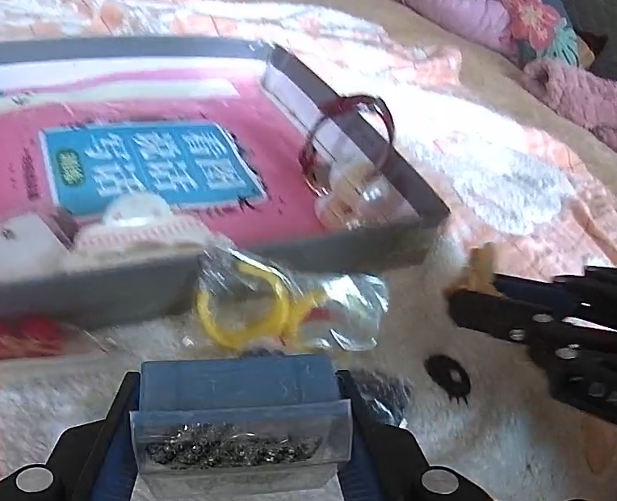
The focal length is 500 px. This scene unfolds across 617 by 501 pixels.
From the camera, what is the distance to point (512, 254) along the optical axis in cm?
33.3

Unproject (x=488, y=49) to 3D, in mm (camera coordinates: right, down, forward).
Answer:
(419, -449, 1011)

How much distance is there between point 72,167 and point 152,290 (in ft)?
0.370

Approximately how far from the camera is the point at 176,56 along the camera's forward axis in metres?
0.365

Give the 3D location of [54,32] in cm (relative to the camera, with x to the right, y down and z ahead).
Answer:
(-23.4, -21.2, 39.6)

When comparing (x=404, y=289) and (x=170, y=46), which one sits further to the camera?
(x=170, y=46)

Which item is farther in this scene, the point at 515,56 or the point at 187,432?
the point at 515,56

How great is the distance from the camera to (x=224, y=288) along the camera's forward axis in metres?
0.200

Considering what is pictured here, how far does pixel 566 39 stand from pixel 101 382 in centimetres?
109.3

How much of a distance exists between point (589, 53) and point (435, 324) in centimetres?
134.4

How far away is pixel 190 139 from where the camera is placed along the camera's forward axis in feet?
1.026

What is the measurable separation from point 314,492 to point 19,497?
5.11 inches

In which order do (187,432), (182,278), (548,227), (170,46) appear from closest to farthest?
(187,432), (182,278), (170,46), (548,227)

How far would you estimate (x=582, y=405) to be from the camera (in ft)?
0.504

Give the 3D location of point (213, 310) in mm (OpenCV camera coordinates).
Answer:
(-39, 25, 201)

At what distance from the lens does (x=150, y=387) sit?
9.3cm

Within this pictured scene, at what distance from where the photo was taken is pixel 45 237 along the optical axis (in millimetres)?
205

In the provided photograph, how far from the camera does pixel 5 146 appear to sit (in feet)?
0.820

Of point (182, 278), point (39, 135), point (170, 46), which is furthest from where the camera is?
point (170, 46)

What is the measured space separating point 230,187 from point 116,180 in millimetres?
68

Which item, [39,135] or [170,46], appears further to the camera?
[170,46]

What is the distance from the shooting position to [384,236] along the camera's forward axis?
25.9cm
